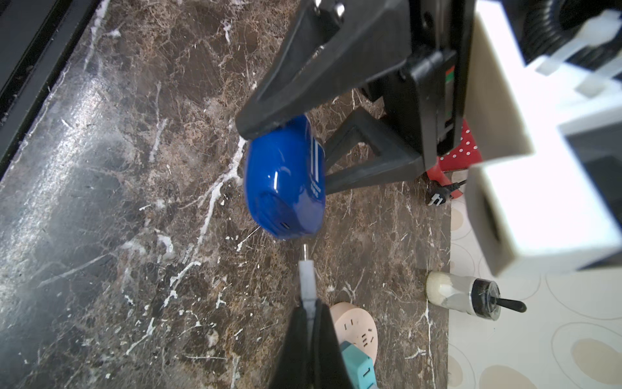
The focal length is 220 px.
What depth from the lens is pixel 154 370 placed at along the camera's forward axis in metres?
0.205

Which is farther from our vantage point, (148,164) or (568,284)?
(568,284)

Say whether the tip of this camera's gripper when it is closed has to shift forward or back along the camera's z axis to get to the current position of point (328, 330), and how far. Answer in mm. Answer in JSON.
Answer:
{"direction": "back", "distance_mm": 18}

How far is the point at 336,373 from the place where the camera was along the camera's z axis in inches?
2.41

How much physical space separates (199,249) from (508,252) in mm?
253

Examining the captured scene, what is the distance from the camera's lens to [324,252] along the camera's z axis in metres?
0.327

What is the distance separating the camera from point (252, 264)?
0.266 meters

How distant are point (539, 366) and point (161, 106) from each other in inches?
28.63

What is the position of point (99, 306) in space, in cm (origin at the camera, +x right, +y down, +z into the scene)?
(-18.5, 9.2, 19.0)

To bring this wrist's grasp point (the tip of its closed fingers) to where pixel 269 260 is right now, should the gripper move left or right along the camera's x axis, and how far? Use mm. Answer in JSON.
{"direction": "left", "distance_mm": 53}

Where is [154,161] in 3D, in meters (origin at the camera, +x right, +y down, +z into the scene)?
(-0.161, -0.031, 0.224)

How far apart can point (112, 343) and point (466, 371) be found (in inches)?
25.52

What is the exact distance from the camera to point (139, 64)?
0.740ft

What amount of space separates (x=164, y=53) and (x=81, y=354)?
0.278 m

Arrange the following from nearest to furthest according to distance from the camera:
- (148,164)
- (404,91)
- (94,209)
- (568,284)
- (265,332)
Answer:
(404,91) → (94,209) → (148,164) → (265,332) → (568,284)

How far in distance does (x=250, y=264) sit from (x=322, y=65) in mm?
234

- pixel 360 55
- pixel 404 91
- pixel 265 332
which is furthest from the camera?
pixel 265 332

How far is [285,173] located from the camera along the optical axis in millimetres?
96

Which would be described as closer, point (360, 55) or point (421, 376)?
point (360, 55)

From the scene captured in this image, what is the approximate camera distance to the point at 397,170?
134mm

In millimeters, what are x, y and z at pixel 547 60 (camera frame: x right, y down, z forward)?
(90, -47, 82)

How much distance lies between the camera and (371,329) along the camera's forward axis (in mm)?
323

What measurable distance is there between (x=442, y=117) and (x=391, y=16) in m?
0.062

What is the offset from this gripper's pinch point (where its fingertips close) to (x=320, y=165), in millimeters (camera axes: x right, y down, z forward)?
(5, -65, 26)

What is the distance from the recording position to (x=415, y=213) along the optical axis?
1.541 feet

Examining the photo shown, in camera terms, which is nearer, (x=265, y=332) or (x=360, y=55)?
(x=360, y=55)

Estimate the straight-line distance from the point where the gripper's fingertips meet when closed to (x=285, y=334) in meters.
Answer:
0.221
